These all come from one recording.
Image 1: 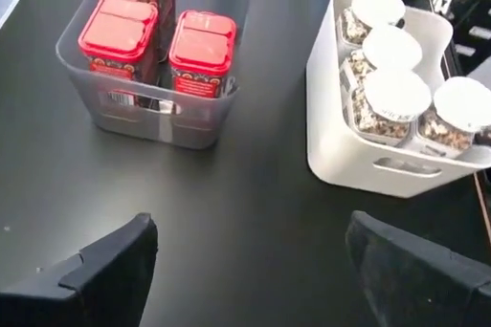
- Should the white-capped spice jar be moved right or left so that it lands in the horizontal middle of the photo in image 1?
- left
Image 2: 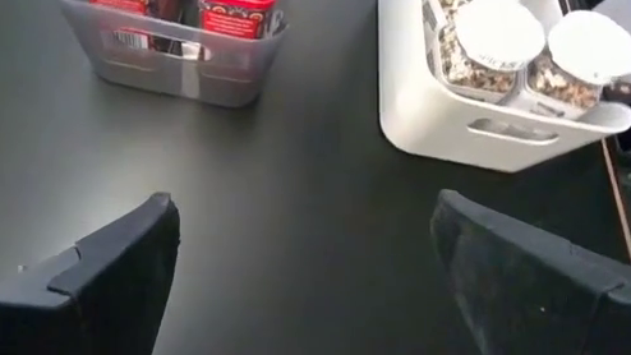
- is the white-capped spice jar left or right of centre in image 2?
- right
